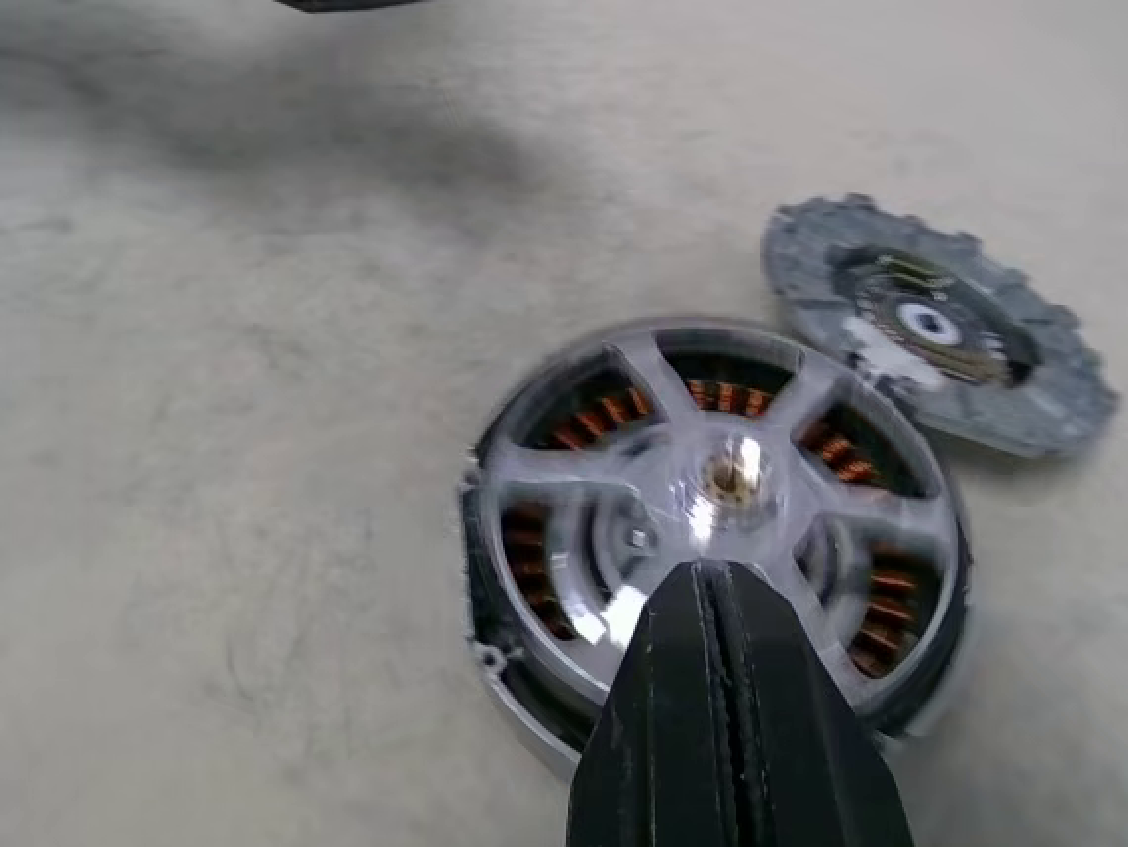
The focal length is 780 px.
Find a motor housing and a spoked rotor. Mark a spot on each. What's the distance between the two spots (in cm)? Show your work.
Motor housing: at (715, 535), depth: about 11.3 cm
Spoked rotor: at (723, 485), depth: about 11.6 cm
Difference across the image: about 0.7 cm
Depth difference = 11.6 - 11.3 = 0.3 cm
Straight-line distance = sqrt(difference across the image^2 + depth difference^2) = sqrt(0.7^2 + 0.3^2) = 0.8 cm
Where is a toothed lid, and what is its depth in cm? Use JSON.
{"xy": [931, 327], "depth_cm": 17.0}
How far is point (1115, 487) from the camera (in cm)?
16.1
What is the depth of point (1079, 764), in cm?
12.7
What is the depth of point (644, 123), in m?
0.21
